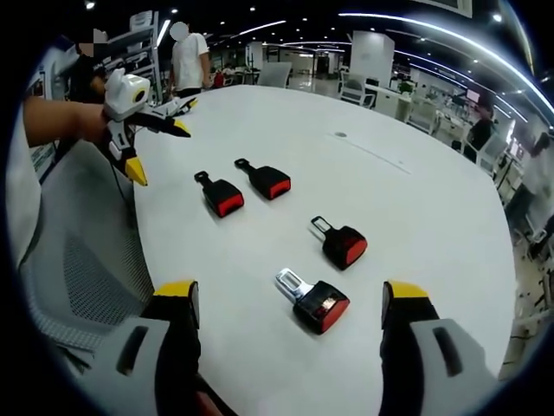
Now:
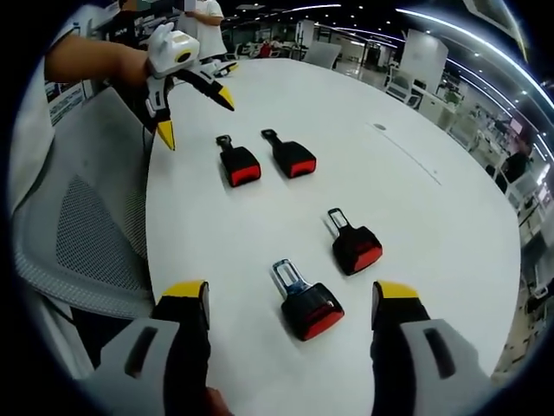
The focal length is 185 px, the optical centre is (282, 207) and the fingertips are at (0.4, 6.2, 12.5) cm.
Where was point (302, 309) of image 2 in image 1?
[312, 306]
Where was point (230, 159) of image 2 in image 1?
[213, 192]
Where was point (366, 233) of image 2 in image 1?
[349, 231]
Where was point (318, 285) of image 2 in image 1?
[320, 283]
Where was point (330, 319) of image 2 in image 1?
[339, 309]
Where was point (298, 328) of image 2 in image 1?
[312, 324]
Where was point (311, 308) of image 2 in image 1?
[319, 304]
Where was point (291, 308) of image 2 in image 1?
[301, 308]
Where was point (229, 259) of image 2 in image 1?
[234, 280]
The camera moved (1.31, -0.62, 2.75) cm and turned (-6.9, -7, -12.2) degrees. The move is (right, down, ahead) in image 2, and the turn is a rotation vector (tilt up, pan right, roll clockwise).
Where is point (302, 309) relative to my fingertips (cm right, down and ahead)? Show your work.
In image 1: (312, 306)
Lens distortion: significant, but it mostly cancels in the depth
Without the rotation = (312, 306) rotated by (6.9, 7, 12.2) degrees = (314, 287)
Shift in y = 287 - 309 = -22 px
Pixels from centre = 287 - 207 = 80 px
Depth = (focal length · move down - pixels from centre · move ahead) / shift = (185 · (-0.62) - 80 · 2.75) / (-22) = (-114.7 - 220) / (-22) = -334.7 / (-22) = 15.2 cm
Right of the camera ≈ 1.8 cm
Down from the camera ≈ 9.4 cm
From the fingertips = (right, down, depth) - fingertips = (1.8, 9.4, 15.2) - (0.4, 6.2, 12.5) = (1.4, 3.2, 2.7) cm
Between the fingers? no
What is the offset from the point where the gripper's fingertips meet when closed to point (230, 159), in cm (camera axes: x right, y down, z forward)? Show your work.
In image 1: (213, 192)
Lens distortion: small
Without the rotation = (213, 192) rotated by (6.9, 7, 12.2) degrees = (243, 159)
Shift in x = 243 - 230 = 13 px
Pixels from centre = 243 - 282 = -39 px
Depth = (focal length · move right - pixels from centre · move ahead) / shift = (185 · 1.31 - (-39) · 2.75) / 13 = (242.35 - (-107.25)) / 13 = 349.6 / 13 = 26.9 cm
Right of the camera ≈ -8.0 cm
Down from the camera ≈ -7.4 cm
From the fingertips = (right, down, depth) - fingertips = (-8.0, -7.4, 26.9) - (0.4, 6.2, 12.5) = (-8.4, -13.6, 14.4) cm
Between the fingers? no
